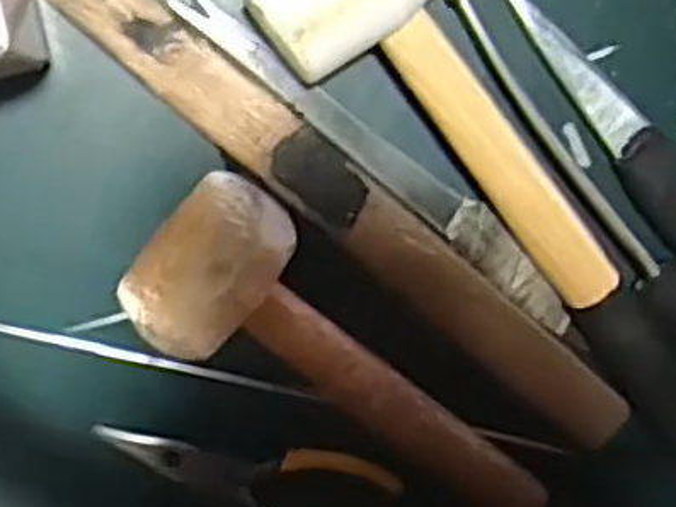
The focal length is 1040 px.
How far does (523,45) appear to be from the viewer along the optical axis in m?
0.400

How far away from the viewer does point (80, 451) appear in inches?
15.64

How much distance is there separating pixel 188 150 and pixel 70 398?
0.104 metres

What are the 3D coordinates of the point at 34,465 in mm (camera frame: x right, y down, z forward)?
(-114, 79, 397)

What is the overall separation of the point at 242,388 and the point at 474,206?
4.44 inches

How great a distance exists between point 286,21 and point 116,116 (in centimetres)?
8.1

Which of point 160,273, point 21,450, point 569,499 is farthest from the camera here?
point 569,499

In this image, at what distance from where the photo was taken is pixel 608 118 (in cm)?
40.4

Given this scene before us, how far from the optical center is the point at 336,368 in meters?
0.385

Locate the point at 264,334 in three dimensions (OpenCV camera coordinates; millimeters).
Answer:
(-26, 29, 379)

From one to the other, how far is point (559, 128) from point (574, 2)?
0.049 meters

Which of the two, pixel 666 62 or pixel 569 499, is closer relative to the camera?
pixel 666 62

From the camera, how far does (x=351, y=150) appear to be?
1.271ft

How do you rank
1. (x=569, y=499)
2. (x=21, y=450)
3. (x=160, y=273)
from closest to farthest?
(x=160, y=273) < (x=21, y=450) < (x=569, y=499)

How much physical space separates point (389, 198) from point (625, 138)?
98mm

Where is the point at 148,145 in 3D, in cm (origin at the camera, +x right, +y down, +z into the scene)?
(-7.0, -4.0, 38.6)

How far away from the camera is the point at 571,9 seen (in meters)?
0.402

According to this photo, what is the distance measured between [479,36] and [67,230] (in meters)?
0.172

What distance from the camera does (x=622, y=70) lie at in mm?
405

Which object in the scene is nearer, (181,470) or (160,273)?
(160,273)

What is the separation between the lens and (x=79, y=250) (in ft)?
1.286

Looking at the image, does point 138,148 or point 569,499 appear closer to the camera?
point 138,148

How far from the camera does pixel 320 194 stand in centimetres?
37.9
